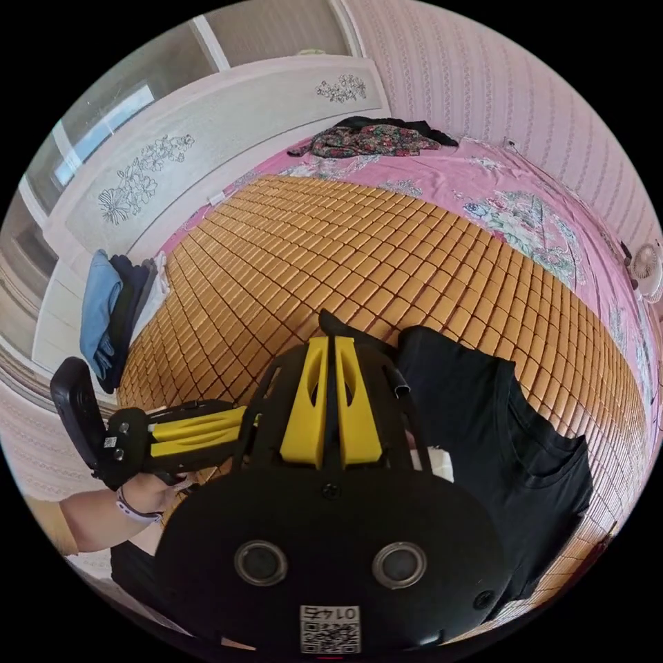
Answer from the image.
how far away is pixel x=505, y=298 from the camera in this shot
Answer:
Maybe 20.7 cm.
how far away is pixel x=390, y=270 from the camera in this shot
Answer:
Maybe 25.8 cm.
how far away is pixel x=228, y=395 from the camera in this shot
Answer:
Maybe 23.7 cm.
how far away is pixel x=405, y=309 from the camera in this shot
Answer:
Maybe 23.0 cm.
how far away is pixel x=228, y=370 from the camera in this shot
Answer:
Maybe 25.2 cm.
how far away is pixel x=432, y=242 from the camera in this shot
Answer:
Maybe 26.5 cm.
